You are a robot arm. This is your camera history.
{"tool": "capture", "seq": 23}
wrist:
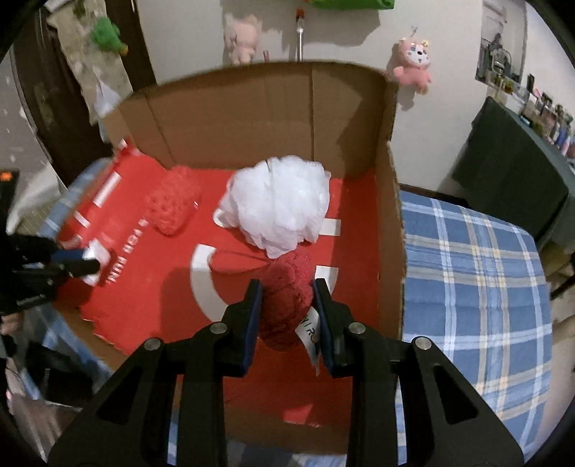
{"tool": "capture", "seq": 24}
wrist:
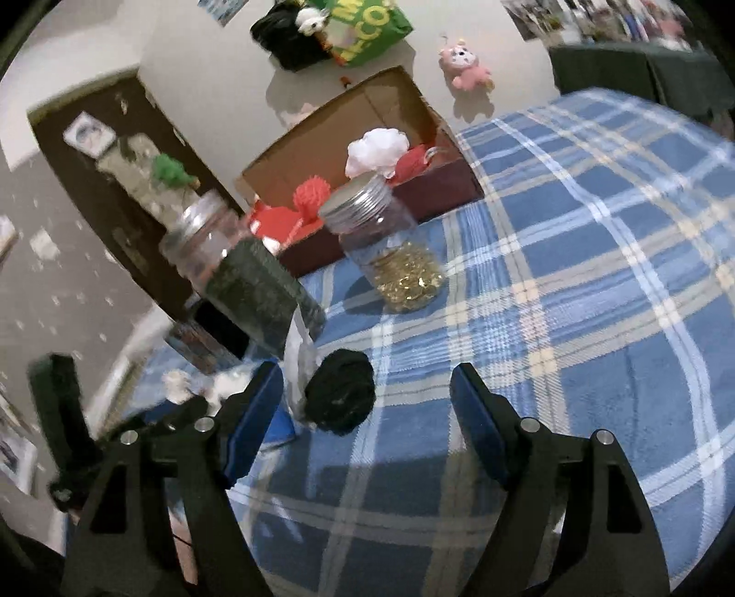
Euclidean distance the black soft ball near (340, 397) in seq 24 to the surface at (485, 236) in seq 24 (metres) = 0.13
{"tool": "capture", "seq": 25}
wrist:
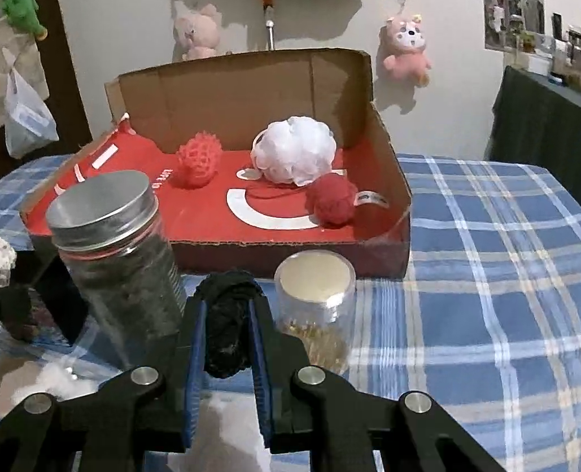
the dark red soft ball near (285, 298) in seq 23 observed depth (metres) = 0.10
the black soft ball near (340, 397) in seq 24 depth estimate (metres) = 0.13
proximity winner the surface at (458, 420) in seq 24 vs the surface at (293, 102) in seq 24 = surface at (458, 420) in seq 24
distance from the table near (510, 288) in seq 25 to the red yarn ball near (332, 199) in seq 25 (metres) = 0.18
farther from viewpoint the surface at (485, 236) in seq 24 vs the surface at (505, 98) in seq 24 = surface at (505, 98) in seq 24
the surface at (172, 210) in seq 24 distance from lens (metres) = 1.09
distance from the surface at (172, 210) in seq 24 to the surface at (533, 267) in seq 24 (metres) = 1.44
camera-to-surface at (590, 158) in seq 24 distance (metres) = 0.16
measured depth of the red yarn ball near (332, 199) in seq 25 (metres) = 0.32
